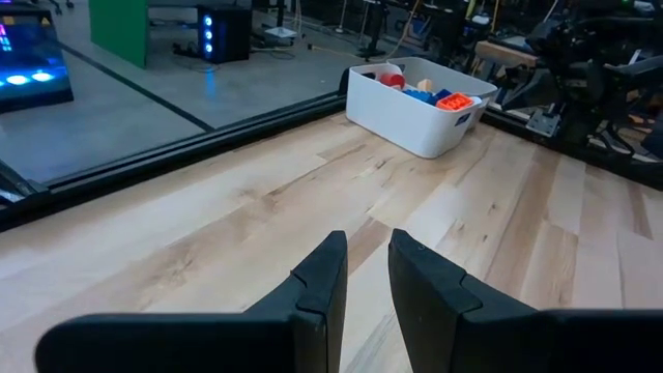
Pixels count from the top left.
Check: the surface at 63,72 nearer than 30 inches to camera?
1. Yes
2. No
2. No
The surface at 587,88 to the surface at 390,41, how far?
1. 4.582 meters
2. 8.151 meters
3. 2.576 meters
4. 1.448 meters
1. 4.582 meters
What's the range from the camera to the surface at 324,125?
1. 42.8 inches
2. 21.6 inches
2. 21.6 inches
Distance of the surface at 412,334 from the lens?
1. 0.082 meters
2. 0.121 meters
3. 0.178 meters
1. 0.082 meters
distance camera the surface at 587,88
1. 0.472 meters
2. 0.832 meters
1. 0.472 meters
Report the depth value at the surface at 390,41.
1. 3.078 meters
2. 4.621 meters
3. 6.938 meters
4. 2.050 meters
2. 4.621 meters
